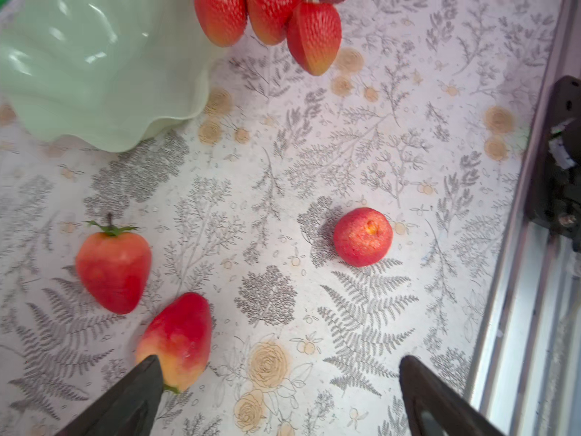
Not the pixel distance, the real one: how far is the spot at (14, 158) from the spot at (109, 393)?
357 millimetres
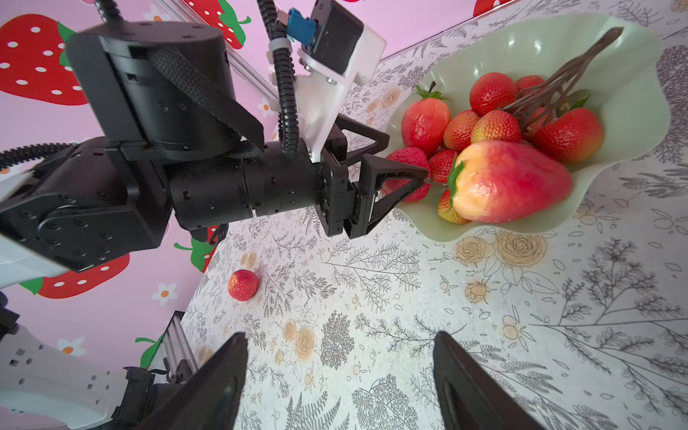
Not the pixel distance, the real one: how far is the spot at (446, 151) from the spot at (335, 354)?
261 millimetres
